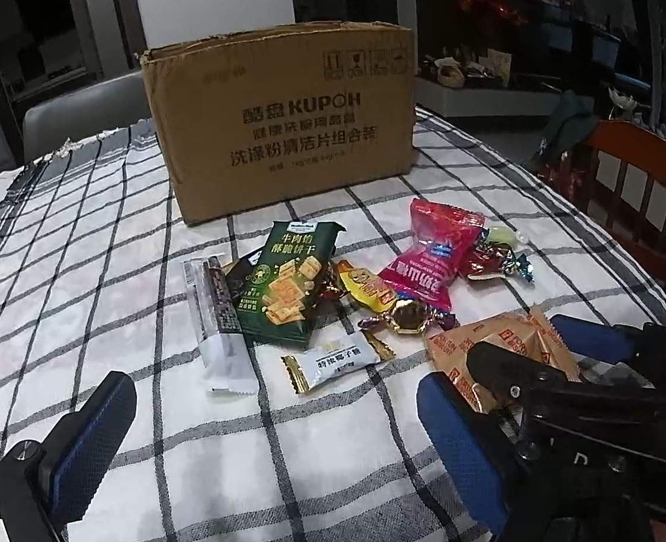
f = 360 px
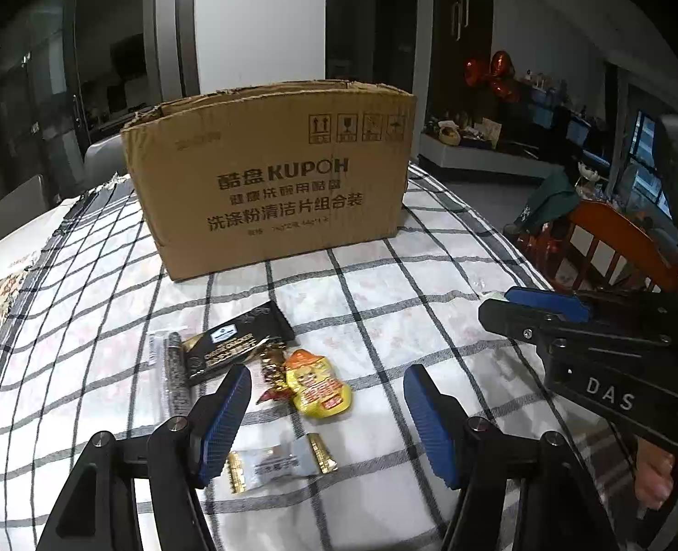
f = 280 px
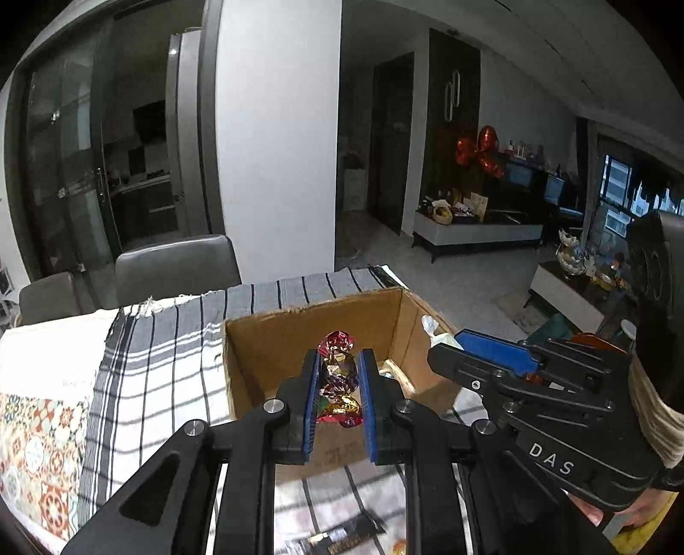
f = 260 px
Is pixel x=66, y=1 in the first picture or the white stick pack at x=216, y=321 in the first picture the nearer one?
white stick pack at x=216, y=321 in the first picture
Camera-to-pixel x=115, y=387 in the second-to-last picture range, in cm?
15.2
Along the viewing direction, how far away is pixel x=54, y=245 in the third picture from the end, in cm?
29.8
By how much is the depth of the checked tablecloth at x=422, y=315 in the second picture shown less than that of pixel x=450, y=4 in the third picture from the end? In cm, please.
176.0
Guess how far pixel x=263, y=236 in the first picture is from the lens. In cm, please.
29.2
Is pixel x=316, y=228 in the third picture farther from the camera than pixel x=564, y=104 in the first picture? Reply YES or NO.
YES
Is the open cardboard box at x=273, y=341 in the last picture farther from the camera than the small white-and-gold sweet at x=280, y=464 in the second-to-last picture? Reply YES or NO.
YES
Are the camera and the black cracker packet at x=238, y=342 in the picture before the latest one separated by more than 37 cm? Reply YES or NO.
NO
